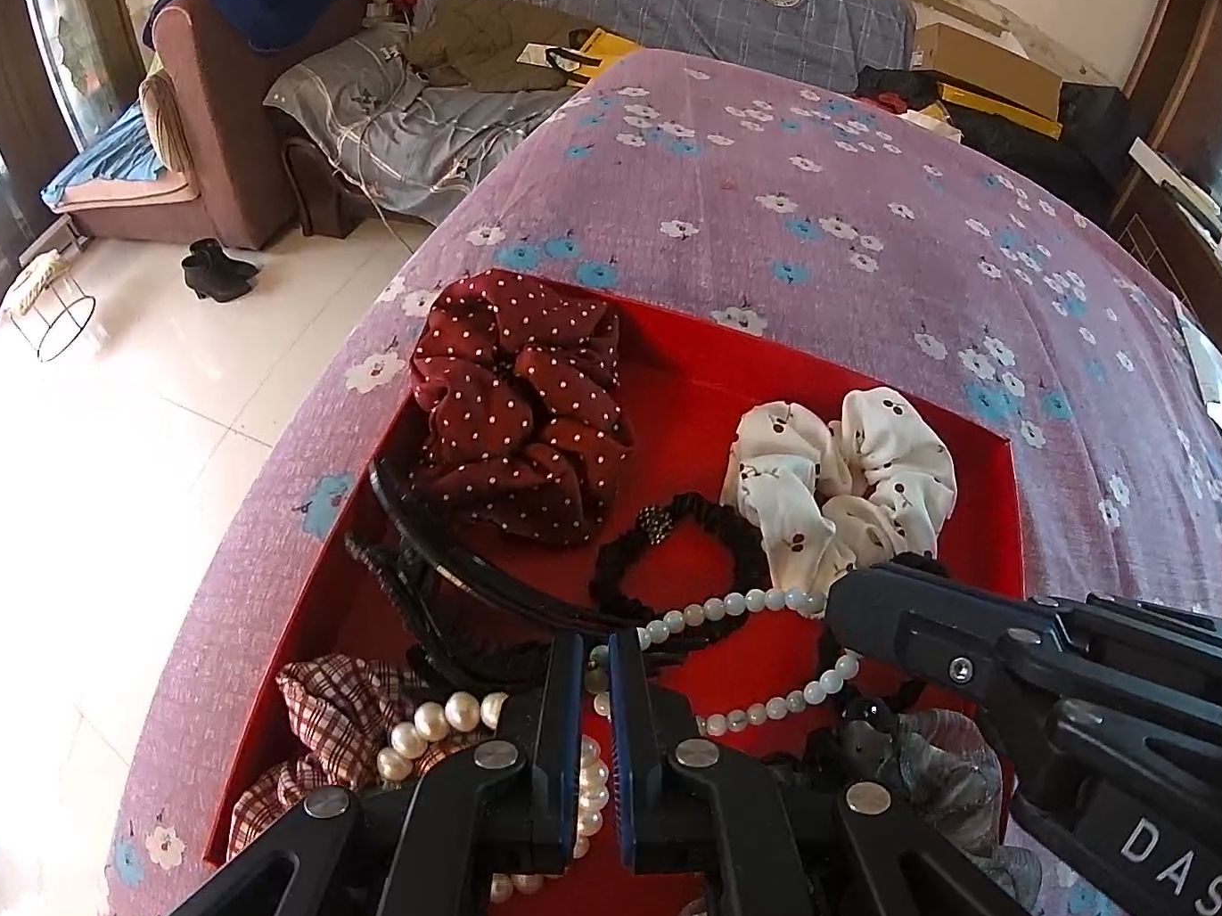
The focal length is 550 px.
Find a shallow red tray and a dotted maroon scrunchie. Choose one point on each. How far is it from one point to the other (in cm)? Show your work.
Shallow red tray: pixel (998, 532), depth ≈ 18.2 cm
Dotted maroon scrunchie: pixel (520, 406), depth ≈ 16.9 cm
Difference in the image plane ≈ 19.4 cm
Depth difference = 18.2 - 16.9 = 1.3 cm
Distance = sqrt(difference in the image plane^2 + depth difference^2) = sqrt(19.4^2 + 1.3^2) = 19.4 cm
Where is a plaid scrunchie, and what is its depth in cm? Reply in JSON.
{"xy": [332, 700], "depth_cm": 13.0}
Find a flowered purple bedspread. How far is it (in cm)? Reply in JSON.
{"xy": [824, 203], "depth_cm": 31.8}
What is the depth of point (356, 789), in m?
0.12
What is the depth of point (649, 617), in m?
0.18
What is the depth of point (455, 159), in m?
1.04
